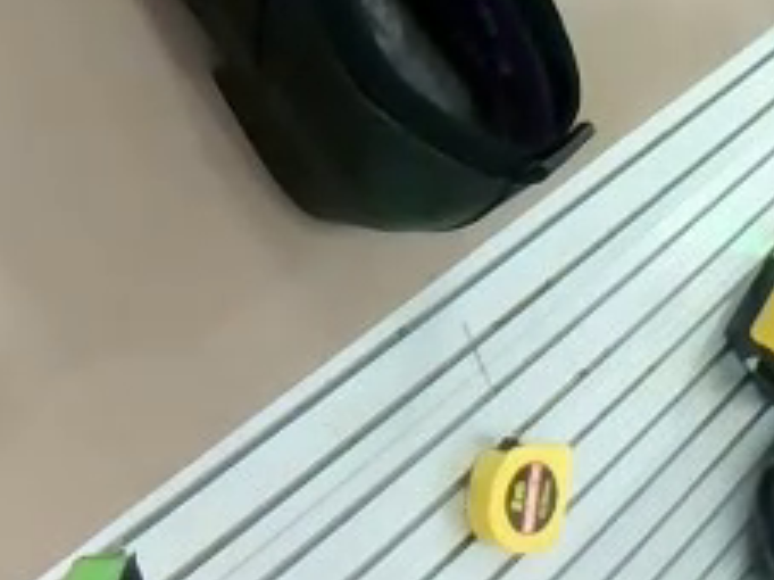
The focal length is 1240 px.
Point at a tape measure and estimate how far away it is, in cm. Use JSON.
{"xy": [519, 482], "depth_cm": 64.7}
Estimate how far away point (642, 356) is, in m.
0.747
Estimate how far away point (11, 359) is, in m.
0.342
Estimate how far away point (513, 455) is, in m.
0.642
